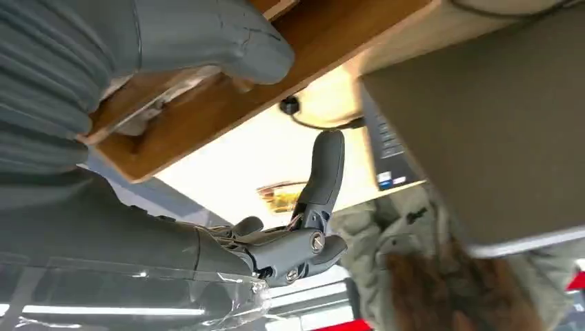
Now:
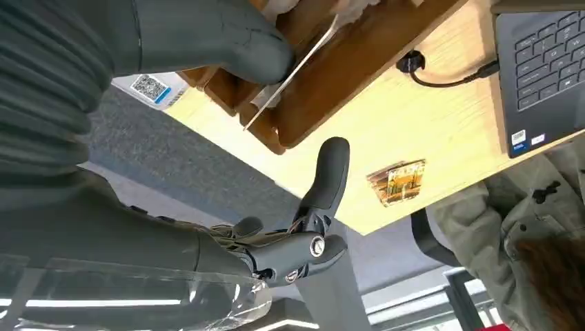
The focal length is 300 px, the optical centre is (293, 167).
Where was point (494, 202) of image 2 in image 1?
[380, 218]
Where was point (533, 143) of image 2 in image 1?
[395, 182]
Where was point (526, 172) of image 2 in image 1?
[404, 198]
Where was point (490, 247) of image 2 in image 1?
[366, 256]
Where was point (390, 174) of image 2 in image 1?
[276, 190]
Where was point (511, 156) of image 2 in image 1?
[381, 189]
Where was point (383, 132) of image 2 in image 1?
[269, 156]
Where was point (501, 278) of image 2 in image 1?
[368, 283]
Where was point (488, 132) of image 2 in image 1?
[361, 168]
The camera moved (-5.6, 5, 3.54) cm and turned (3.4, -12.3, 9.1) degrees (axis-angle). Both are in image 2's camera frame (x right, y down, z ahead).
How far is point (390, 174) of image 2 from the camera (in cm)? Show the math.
In image 1: (276, 190)
Lens distortion: small
Without the rotation = (276, 190) rotated by (-3.4, 12.3, -9.1) degrees = (346, 206)
Disparity in x = 346 − 390 = -44 px
Pixels from centre = 346 − 293 = 53 px
Depth = (focal length × move right − pixels from centre × move ahead) / disparity = (300 × (-5.6) − 53 × 3.54) / (-44) = (-1680 − 187.62) / (-44) = -1867.62 / (-44) = 42.4 cm
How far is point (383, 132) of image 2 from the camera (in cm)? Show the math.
In image 1: (269, 156)
Lens distortion: small
Without the rotation = (269, 156) rotated by (-3.4, 12.3, -9.1) degrees = (333, 173)
Disparity in x = 333 − 383 = -50 px
Pixels from centre = 333 − 293 = 40 px
Depth = (focal length × move right − pixels from centre × move ahead) / disparity = (300 × (-5.6) − 40 × 3.54) / (-50) = (-1680 − 141.6) / (-50) = -1821.6 / (-50) = 36.4 cm
